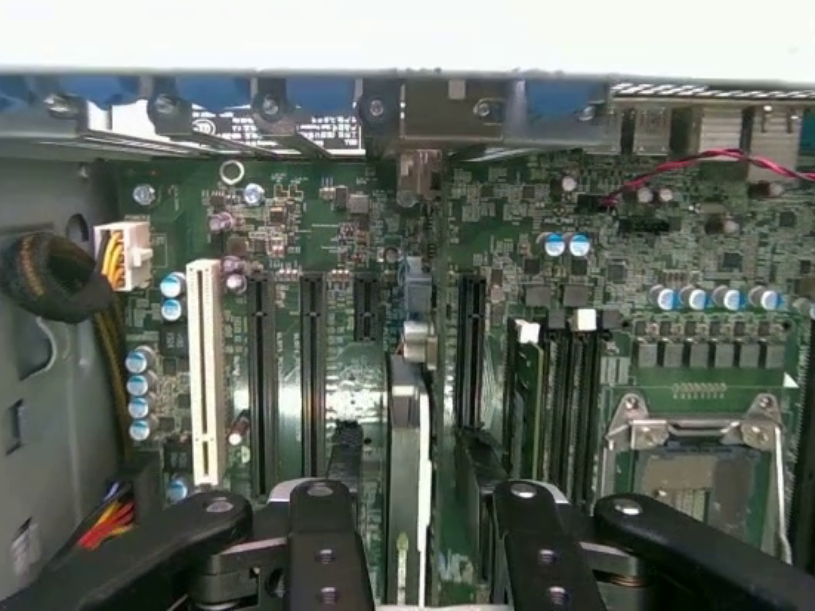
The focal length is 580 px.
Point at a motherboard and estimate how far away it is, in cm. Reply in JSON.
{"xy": [602, 341], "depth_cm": 22.8}
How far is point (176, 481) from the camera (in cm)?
23.0
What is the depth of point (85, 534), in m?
0.193
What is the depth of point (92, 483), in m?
0.218
